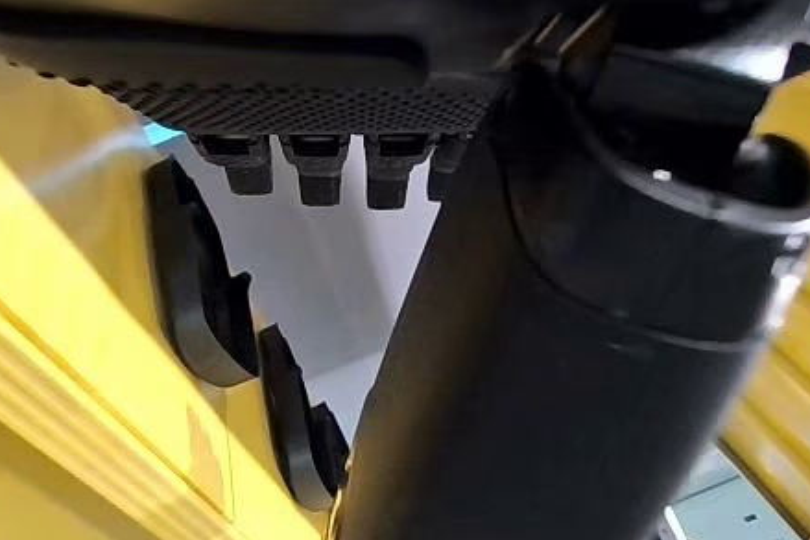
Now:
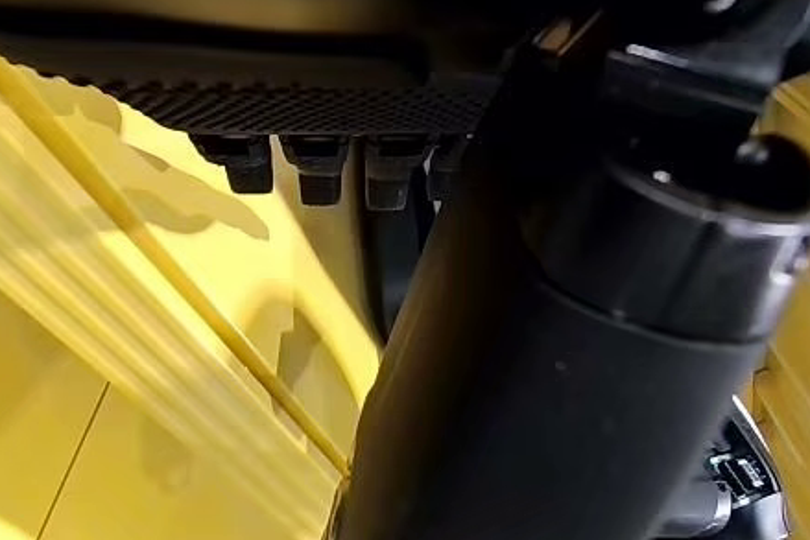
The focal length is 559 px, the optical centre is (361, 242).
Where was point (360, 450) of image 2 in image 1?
on the gripper
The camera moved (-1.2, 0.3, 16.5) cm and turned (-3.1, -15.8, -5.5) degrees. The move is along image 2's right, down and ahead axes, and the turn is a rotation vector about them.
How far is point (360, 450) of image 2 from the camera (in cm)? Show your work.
Same point in image 1: it moves with the camera, so can't triangulate
Depth by eye ≈ 9.3 cm
